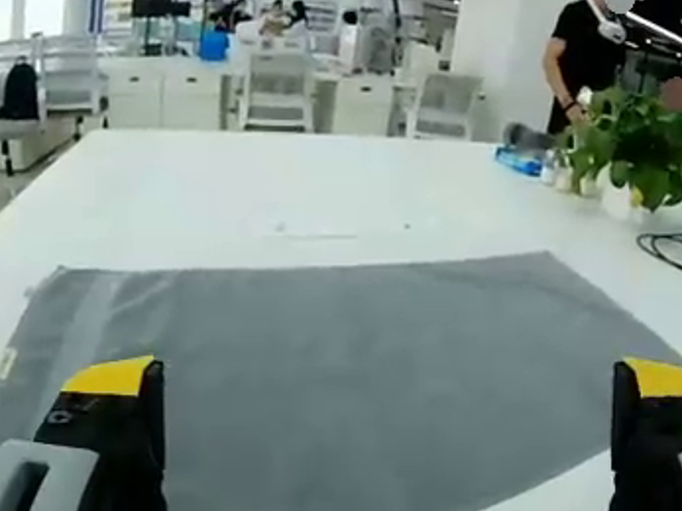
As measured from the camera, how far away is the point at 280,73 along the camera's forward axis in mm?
2653

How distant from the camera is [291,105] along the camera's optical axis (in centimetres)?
267.2

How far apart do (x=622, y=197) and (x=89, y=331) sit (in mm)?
976

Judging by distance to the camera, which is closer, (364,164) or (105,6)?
(364,164)

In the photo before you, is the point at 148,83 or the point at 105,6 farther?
the point at 105,6

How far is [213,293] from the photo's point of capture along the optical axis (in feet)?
1.507

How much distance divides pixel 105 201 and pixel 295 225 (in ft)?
1.108

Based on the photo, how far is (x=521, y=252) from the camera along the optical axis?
610 millimetres

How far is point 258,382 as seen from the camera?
0.356 metres

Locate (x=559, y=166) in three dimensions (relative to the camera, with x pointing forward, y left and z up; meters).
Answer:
(0.901, -0.530, 0.206)

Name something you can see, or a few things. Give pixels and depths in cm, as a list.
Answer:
- towel [321,386]: 35.9 cm
- potted plant [641,148]: 65.2 cm
- person [588,56]: 142.6 cm
- table [285,189]: 75.7 cm

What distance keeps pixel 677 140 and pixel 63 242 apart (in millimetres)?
1068

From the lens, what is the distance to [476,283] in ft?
1.719

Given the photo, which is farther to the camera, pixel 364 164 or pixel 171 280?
pixel 364 164

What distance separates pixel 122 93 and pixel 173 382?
2721mm

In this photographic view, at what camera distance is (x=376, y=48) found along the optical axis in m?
3.364

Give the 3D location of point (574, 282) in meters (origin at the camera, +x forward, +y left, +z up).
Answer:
(0.535, -0.332, -0.050)

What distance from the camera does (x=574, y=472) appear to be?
0.268 m
